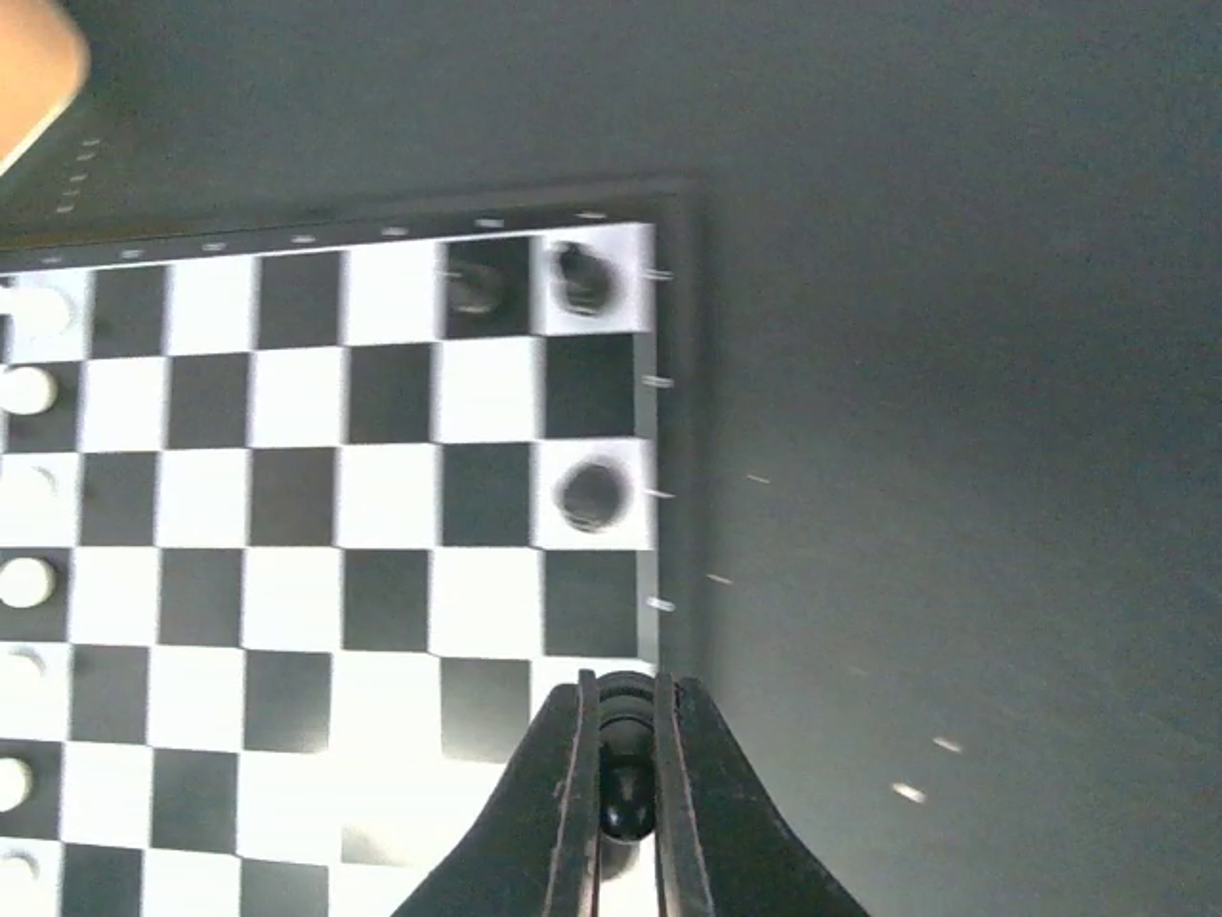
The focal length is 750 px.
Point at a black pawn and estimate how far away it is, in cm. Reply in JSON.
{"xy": [583, 272], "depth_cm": 21.2}
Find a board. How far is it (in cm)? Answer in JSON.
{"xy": [329, 577], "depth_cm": 22.8}
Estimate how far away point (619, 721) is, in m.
0.094
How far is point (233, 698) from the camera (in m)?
0.231
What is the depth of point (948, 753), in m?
0.209
